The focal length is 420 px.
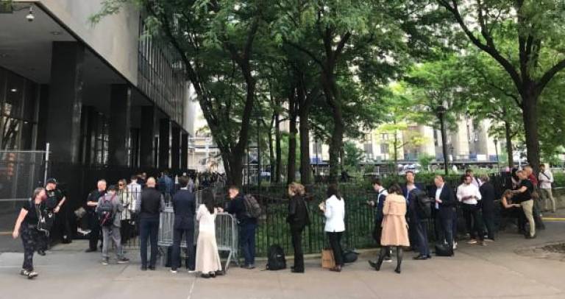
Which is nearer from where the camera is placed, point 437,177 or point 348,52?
point 437,177

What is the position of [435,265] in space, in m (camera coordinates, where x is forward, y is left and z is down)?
(8.92, -3.26, 2.46)

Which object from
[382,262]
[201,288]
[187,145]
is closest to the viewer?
[201,288]

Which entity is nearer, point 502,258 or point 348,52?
point 502,258

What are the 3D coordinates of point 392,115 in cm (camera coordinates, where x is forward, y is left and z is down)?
(3512, -919, -280)

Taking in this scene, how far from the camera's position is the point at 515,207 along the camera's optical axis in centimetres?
1162

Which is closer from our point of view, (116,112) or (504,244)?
(504,244)

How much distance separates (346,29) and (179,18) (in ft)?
27.3

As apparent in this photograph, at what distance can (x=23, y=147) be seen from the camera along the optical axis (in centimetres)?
2044

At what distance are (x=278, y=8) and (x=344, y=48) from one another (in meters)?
6.92

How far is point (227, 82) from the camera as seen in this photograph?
62.6ft

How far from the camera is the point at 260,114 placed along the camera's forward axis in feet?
72.8

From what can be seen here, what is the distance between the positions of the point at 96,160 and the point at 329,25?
2392 cm

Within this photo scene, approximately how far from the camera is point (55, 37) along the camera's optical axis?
14328mm

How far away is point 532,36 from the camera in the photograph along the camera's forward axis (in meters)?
11.7

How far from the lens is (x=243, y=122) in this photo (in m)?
15.6

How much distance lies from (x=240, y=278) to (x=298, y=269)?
121cm

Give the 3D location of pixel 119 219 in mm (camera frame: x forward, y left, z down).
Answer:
(9617, 3729, 1608)

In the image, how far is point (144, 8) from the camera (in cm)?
1738

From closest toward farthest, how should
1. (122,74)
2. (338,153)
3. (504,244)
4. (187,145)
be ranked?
1. (504,244)
2. (338,153)
3. (122,74)
4. (187,145)

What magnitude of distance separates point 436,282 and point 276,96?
18058mm

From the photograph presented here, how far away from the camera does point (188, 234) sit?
28.3 feet

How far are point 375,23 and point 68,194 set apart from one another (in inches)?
400
